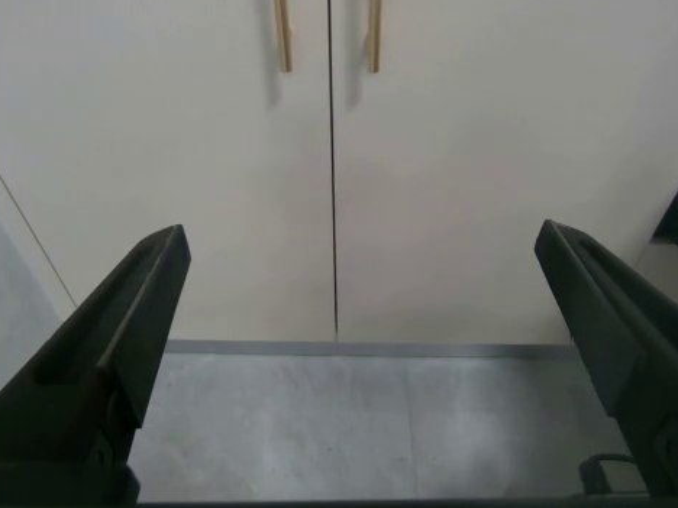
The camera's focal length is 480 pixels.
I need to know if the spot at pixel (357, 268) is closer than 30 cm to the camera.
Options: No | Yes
No
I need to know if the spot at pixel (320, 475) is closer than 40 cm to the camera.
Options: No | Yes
No
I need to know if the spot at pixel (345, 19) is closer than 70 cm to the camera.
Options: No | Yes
Yes
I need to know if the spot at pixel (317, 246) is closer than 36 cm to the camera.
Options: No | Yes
No
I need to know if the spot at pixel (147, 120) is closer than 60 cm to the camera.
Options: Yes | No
Yes
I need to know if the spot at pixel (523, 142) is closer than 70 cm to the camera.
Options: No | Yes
Yes
